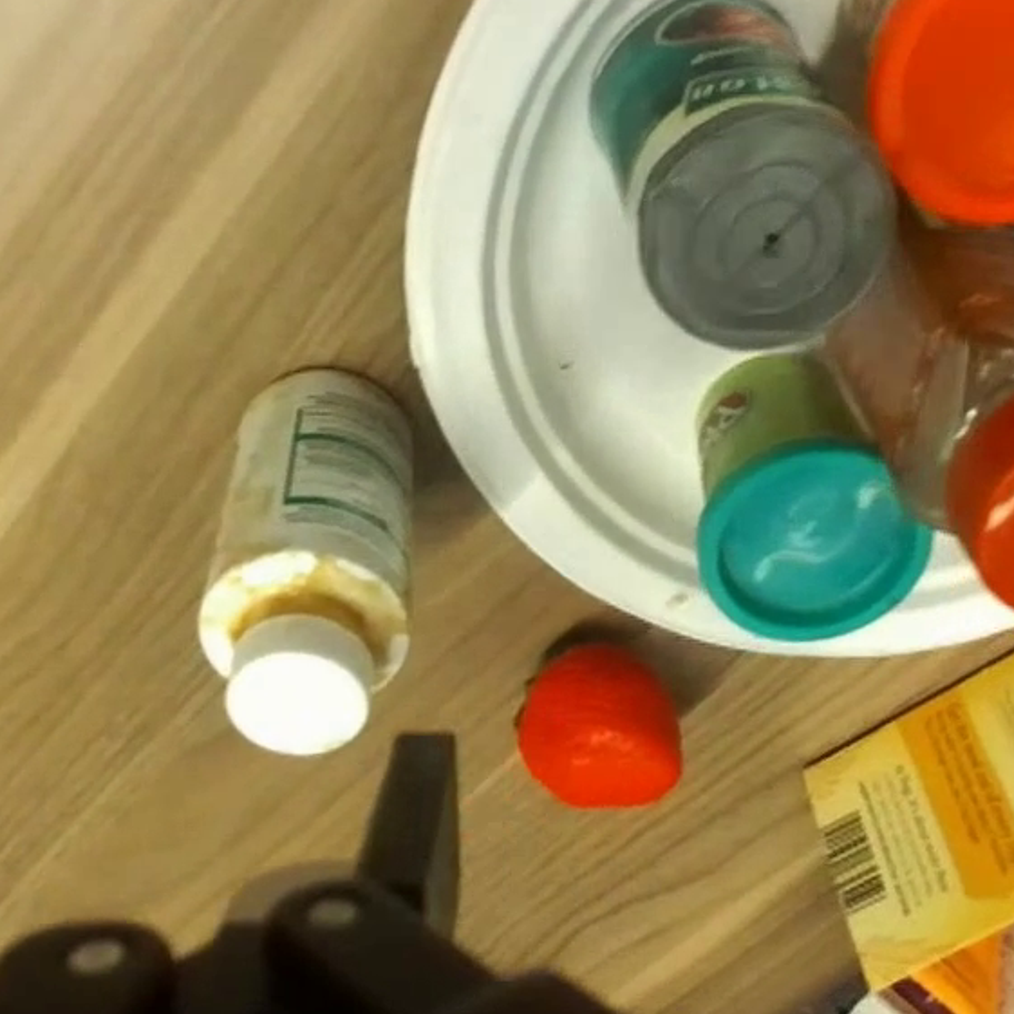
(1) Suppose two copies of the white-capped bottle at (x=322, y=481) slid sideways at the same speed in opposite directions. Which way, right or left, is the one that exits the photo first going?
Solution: Left.
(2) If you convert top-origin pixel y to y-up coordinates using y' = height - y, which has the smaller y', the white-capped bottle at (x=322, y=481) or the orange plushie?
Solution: The orange plushie.
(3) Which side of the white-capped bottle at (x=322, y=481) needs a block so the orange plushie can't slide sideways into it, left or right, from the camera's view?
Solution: Right.
